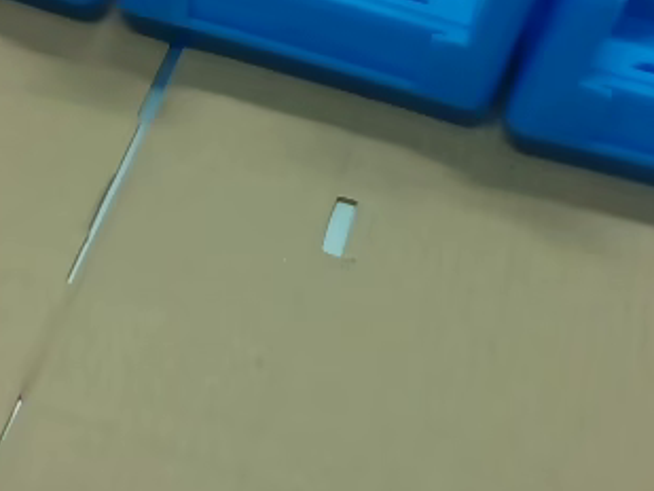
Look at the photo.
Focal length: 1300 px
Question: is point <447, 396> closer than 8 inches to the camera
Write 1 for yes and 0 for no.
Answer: 0

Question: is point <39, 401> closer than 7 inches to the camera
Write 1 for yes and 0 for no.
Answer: 0

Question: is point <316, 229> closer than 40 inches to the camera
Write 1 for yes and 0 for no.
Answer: 1

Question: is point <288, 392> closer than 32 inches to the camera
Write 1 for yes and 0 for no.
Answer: 1

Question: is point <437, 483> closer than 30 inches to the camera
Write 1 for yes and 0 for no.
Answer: 1

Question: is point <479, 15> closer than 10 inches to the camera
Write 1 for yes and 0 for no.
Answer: 0

